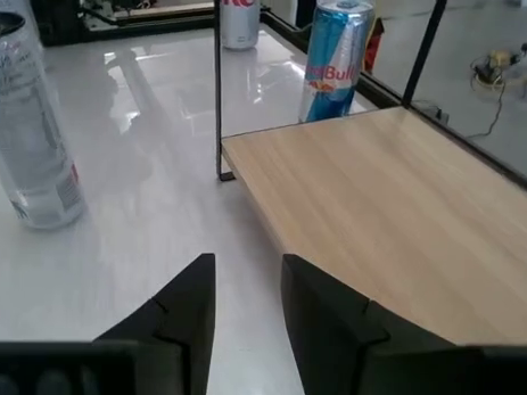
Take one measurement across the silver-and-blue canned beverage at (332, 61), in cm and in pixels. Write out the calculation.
Physical size: about 5.1 cm
Opposite edges: (308, 57), (361, 66)
Size in the image = sqrt((361 - 308)^2 + (66 - 57)^2) = 54 px
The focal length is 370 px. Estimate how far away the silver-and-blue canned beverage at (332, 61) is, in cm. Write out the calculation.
Distance = focal length * physical size / size in the image = 370 * 5.1 / 54 = 34.9 cm
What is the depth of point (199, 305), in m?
0.072
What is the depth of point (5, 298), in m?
0.263
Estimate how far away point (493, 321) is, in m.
0.197
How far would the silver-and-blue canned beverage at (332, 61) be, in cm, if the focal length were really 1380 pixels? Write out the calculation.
Distance = focal length * physical size / size in the image = 1380 * 5.1 / 54 = 130.3 cm
